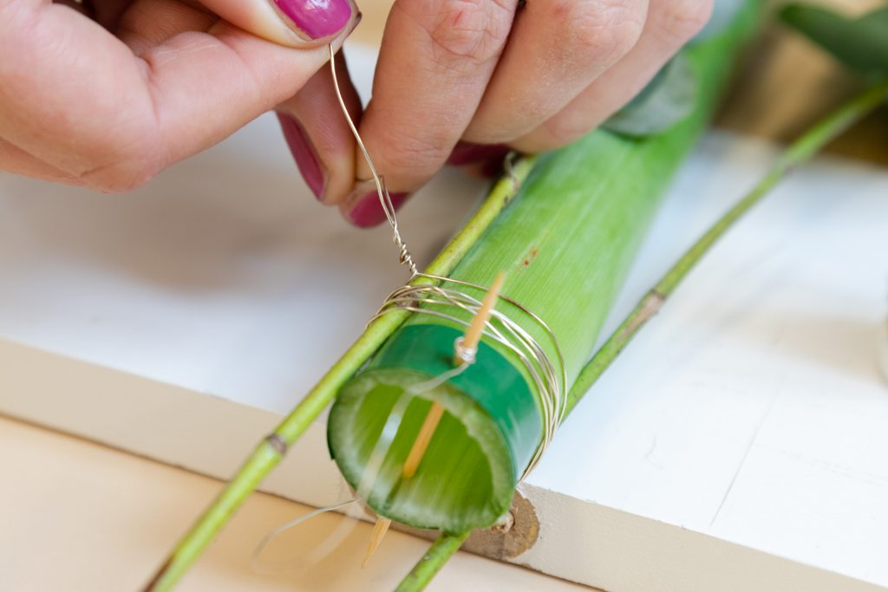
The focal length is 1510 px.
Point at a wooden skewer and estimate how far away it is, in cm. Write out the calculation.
Pixel: (438, 408)
Edge pixels: (363, 565), (502, 275)
Span in pixels = √((502 − 363)² + (565 − 275)²) = 322 px
True span ≈ 6.2 cm
Depth = focal length × true span ÷ span in pixels = 1510 × 6.2 ÷ 322 = 29.1 cm
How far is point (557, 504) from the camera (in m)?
0.321
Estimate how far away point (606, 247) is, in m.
0.350
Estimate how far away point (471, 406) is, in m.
0.282
